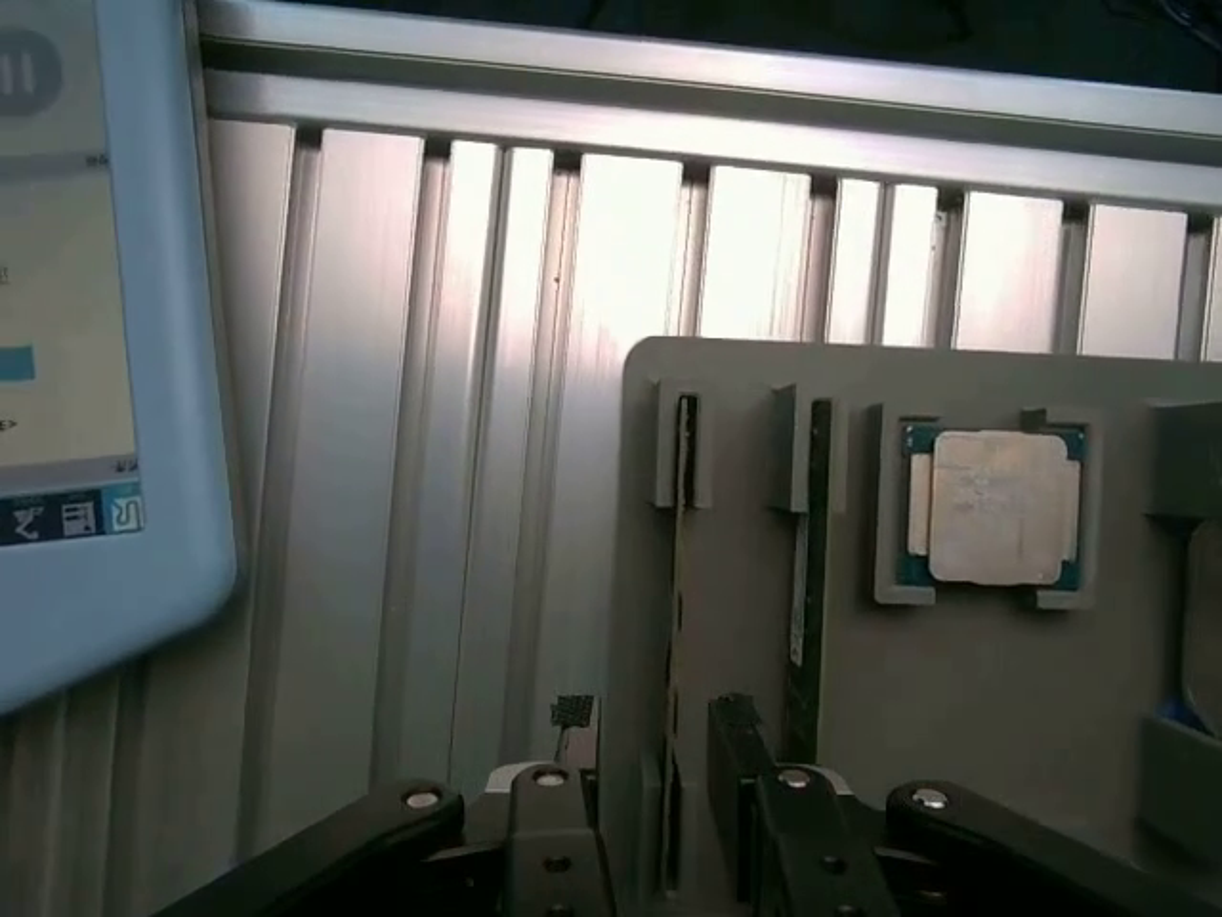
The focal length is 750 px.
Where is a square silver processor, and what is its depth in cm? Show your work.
Location: (993, 507)
Endpoints: (995, 586), (1002, 431)
Size in the image = √((1002 − 995)² + (586 − 431)²) = 155 px
True size ≈ 4.4 cm
Depth = focal length × true size ÷ size in the image = 750 × 4.4 ÷ 155 = 21.3 cm
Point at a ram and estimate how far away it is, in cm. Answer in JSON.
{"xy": [678, 597], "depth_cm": 21.7}
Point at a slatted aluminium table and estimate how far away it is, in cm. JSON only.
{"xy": [459, 383], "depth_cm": 22.9}
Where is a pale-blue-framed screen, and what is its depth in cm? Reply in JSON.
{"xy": [77, 383], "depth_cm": 19.5}
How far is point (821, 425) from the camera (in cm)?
20.1
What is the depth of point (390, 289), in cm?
22.9
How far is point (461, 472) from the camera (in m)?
0.228
